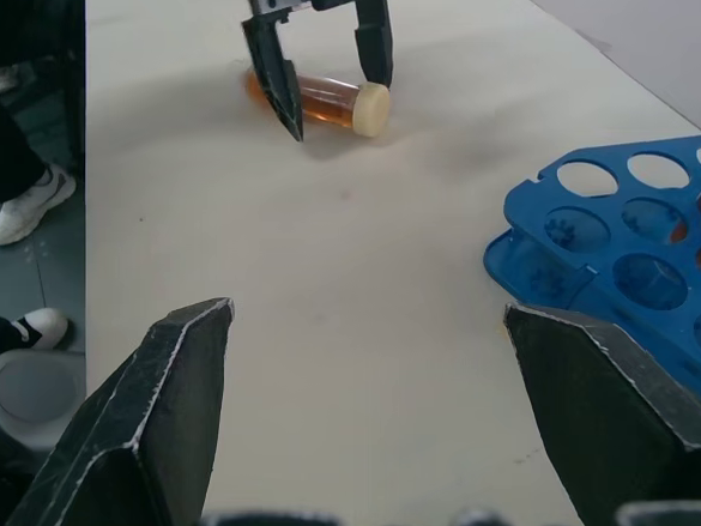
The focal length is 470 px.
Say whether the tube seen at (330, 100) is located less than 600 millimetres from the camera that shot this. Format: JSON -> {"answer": true}
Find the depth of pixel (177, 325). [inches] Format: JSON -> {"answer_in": 2.9}
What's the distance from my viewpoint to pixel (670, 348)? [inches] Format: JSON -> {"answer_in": 7.3}
